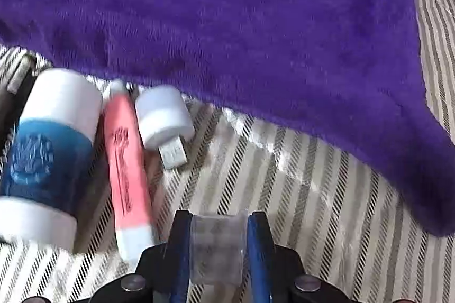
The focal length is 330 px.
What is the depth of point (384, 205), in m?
0.133
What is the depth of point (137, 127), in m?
0.141
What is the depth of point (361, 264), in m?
0.121
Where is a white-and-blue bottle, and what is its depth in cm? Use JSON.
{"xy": [47, 160], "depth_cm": 11.1}
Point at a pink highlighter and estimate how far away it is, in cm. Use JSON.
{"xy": [127, 171], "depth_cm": 13.0}
